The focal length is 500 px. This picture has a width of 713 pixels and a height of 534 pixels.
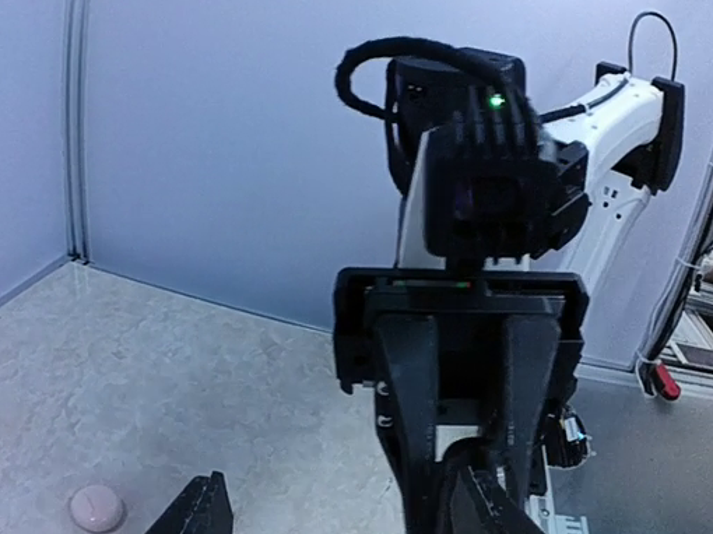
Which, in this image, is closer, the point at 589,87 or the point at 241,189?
the point at 589,87

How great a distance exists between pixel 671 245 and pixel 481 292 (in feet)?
2.10

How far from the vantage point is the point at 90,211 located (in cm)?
81.3

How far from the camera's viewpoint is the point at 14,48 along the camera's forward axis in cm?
55.7

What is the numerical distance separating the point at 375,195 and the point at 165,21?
41.9 centimetres

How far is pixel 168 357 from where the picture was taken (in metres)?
0.61

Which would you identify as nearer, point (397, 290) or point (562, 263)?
point (397, 290)

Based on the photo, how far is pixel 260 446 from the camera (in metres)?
0.50

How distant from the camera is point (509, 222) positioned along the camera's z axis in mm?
140

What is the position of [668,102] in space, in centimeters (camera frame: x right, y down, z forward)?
(28.5, -14.5, 36.9)

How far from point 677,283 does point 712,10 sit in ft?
1.33

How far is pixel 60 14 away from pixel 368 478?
2.670 ft

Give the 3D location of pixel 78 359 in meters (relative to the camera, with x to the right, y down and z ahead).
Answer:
(-0.355, 0.122, 0.560)

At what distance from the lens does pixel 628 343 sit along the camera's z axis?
72.3 cm

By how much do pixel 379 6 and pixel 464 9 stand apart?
113mm

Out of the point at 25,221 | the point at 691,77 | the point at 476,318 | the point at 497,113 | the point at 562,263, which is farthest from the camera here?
the point at 25,221

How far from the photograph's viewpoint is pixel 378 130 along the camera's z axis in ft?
2.18

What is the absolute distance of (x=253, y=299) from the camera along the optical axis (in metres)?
0.82

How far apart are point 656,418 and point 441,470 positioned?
2.206ft

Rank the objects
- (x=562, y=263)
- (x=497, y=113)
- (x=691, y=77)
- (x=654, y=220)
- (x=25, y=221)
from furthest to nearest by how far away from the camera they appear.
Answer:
(x=25, y=221) → (x=654, y=220) → (x=691, y=77) → (x=562, y=263) → (x=497, y=113)

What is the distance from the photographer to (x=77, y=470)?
0.41 meters

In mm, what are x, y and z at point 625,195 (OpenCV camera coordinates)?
(267, -69, 437)

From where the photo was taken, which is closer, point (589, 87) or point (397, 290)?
point (397, 290)
